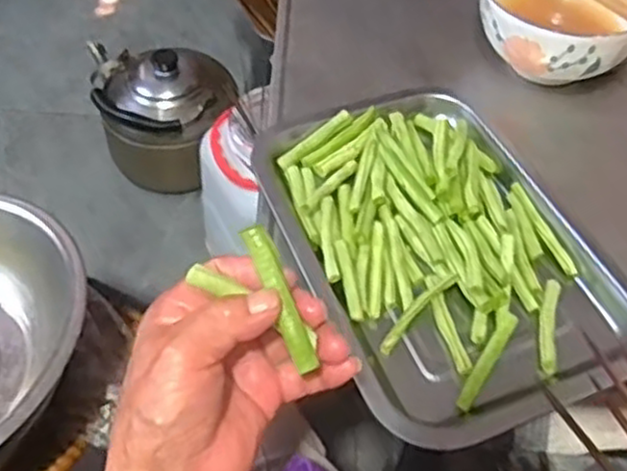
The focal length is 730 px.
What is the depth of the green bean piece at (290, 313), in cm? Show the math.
Endpoints: (250, 227), (313, 371)
Real span ≈ 7.1 cm
Span in the image = √((313 − 250)² + (371 − 227)²) = 157 px
Depth = focal length × real span ÷ span in the image = 730 × 7.1 ÷ 157 = 33.0 cm
